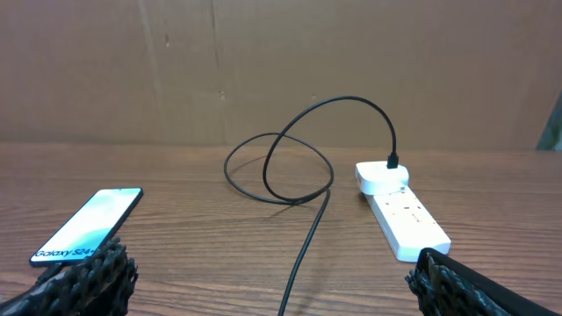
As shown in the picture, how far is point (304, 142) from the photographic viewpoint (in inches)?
24.50

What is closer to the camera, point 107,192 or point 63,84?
point 107,192

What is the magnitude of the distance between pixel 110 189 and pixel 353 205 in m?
0.408

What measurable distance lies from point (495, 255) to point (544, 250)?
0.209 ft

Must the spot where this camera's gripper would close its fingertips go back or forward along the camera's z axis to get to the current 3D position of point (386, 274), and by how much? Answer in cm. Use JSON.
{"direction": "forward", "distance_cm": 21.9}

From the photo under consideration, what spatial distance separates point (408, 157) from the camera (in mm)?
575

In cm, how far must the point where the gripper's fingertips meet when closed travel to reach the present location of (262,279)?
23.9

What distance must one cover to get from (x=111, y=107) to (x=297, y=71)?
42.7cm

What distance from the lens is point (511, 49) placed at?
1.689ft

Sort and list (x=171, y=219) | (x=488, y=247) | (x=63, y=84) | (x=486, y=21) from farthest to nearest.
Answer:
(x=63, y=84) > (x=486, y=21) > (x=171, y=219) > (x=488, y=247)

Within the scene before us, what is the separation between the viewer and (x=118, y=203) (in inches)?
17.08

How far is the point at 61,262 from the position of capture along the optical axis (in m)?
0.331

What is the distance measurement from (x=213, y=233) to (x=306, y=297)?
15.3cm

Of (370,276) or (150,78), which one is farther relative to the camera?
(150,78)

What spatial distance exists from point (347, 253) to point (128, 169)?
43.9cm

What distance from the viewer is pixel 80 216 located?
16.04 inches

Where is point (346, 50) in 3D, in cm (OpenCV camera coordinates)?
(13.0, -20.3, 54.4)

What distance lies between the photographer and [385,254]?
1.118 ft

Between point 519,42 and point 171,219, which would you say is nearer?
point 171,219

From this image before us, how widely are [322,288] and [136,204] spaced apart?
0.311 meters

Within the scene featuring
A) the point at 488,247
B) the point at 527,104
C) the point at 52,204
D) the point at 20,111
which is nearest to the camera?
the point at 488,247

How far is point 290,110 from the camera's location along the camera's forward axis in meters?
0.607

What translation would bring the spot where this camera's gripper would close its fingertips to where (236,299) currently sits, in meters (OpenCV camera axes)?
(-0.042, 0.111, 0.195)

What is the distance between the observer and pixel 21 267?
33.3cm

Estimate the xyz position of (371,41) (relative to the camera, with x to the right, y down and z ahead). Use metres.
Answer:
(0.174, -0.216, 0.533)

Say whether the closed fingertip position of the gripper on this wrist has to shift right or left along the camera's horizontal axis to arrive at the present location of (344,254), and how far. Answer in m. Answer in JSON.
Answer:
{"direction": "right", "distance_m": 0.080}

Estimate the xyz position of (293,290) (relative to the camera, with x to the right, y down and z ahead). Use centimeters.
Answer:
(1.6, 14.0, 29.7)
